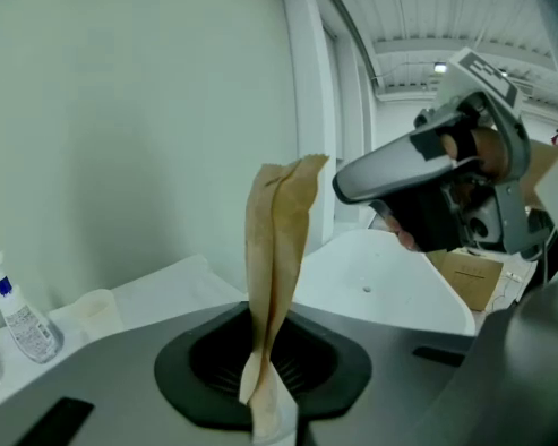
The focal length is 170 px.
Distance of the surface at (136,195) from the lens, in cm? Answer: 33.0 cm
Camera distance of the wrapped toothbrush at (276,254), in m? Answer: 0.083 m
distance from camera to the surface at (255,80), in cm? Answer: 58.0 cm
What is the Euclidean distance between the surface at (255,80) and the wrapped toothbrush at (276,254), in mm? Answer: 787 mm
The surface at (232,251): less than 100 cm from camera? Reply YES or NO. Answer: YES
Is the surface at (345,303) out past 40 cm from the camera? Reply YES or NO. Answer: YES
